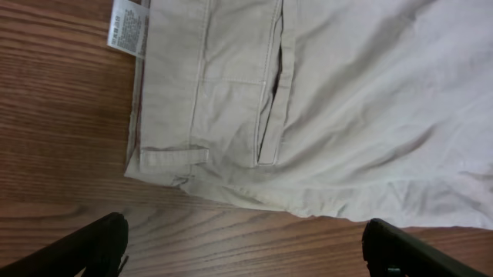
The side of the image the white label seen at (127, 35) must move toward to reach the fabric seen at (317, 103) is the right.
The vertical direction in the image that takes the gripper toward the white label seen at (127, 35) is up.
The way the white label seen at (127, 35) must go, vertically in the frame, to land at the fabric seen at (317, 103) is down.
